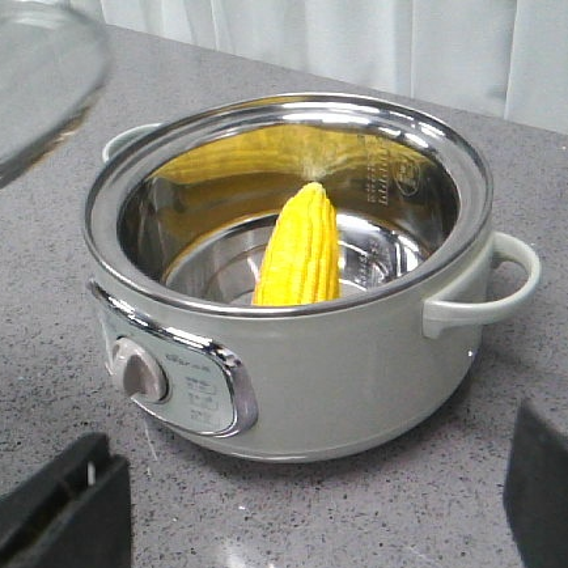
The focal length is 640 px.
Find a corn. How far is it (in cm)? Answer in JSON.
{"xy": [300, 274], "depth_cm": 37.9}
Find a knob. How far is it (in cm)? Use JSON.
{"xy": [138, 376], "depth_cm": 34.0}
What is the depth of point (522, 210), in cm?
58.4
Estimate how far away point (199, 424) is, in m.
0.342
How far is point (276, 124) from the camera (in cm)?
46.5
